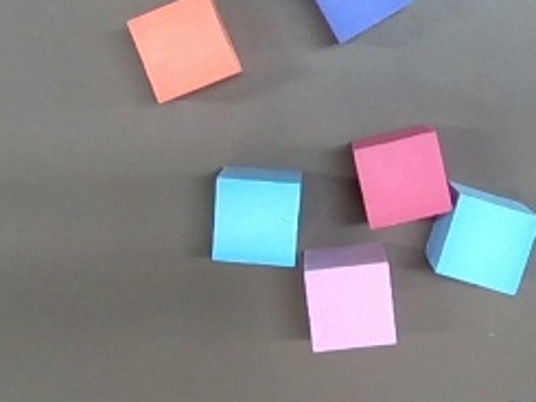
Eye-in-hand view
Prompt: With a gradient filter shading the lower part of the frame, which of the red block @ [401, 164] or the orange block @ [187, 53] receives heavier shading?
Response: the red block

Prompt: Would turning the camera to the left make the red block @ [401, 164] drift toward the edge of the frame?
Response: yes

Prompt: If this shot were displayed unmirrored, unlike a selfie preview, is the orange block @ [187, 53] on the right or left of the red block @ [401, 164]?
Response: left

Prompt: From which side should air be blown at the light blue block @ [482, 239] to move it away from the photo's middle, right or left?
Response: left

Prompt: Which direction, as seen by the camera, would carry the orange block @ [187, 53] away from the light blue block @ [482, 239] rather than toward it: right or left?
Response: left

